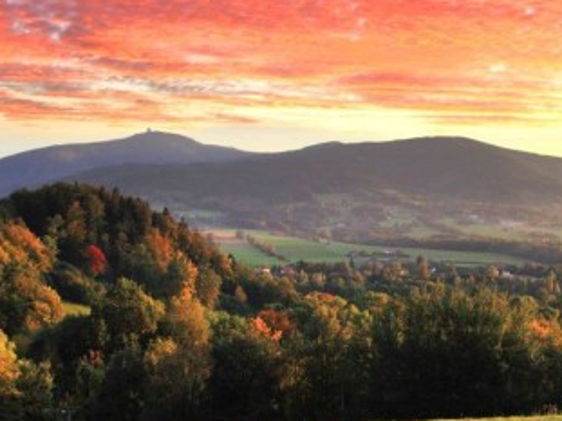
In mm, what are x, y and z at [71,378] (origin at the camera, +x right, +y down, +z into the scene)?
(-14229, 11757, 61825)

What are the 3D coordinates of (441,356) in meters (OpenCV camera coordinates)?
(8.75, 7.93, 43.31)

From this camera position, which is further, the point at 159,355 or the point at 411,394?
the point at 159,355

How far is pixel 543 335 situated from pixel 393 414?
1011cm

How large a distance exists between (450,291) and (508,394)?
8.07m

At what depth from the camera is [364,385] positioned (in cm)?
4678

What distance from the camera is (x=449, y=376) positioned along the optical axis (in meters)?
43.0

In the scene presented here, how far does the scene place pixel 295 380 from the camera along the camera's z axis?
49.9 metres

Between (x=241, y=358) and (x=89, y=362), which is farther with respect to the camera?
(x=89, y=362)

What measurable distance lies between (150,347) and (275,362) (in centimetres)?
1230

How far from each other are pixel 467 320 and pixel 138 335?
33.8m

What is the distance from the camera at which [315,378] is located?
5011 cm

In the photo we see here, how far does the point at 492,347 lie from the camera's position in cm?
4234

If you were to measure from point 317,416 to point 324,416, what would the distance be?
61 centimetres

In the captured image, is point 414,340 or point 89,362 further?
point 89,362

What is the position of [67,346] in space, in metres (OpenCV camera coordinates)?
(-16.61, 10.84, 70.67)

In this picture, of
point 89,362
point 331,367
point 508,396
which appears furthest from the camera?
point 89,362

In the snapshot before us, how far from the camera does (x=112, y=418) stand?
5519 centimetres

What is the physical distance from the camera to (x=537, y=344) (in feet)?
142

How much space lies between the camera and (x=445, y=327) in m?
44.0

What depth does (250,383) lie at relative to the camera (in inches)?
1989

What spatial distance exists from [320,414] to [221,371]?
7053 millimetres

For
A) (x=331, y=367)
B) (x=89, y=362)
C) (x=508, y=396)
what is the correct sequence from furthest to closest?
(x=89, y=362), (x=331, y=367), (x=508, y=396)
